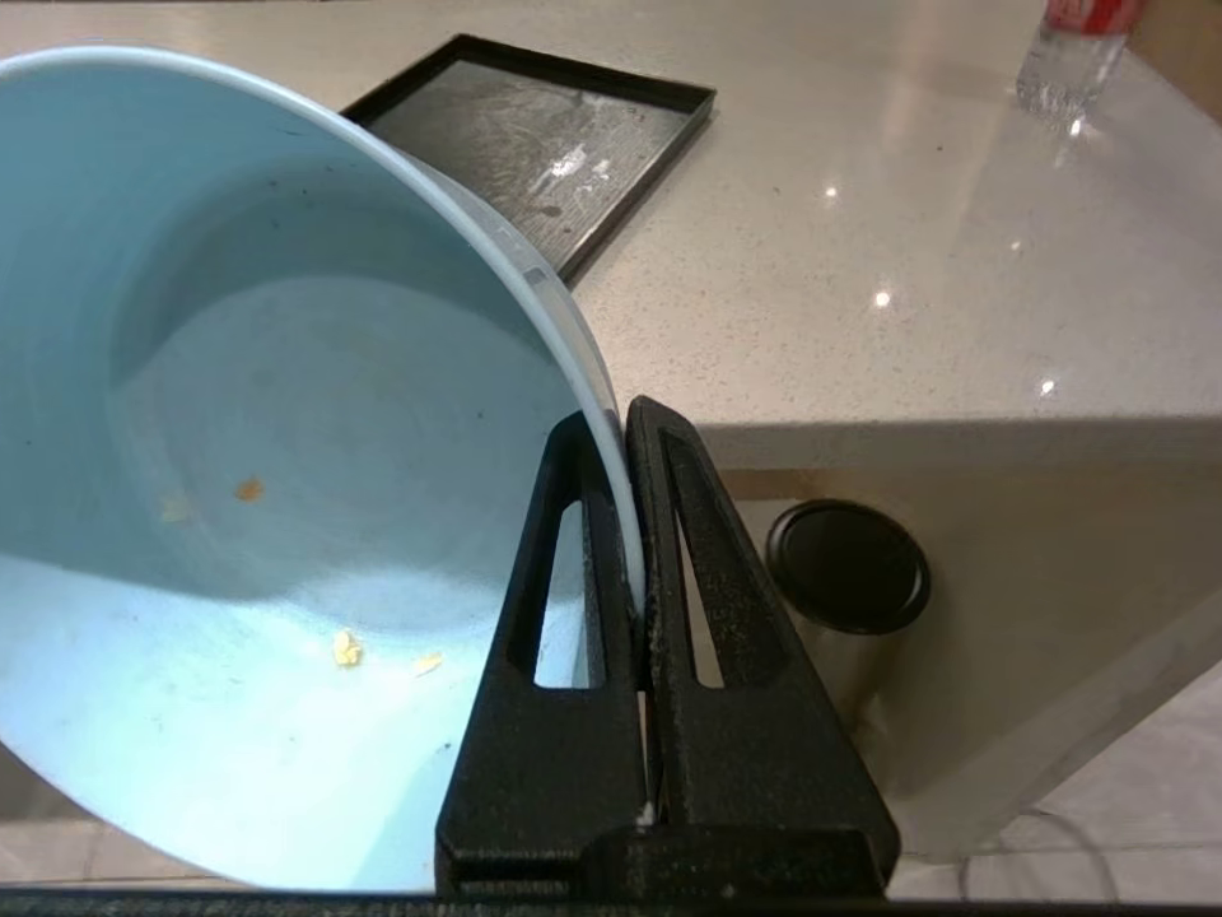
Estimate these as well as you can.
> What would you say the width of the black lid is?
~20.0 centimetres
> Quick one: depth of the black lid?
~102.4 centimetres
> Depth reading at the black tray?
~63.1 centimetres
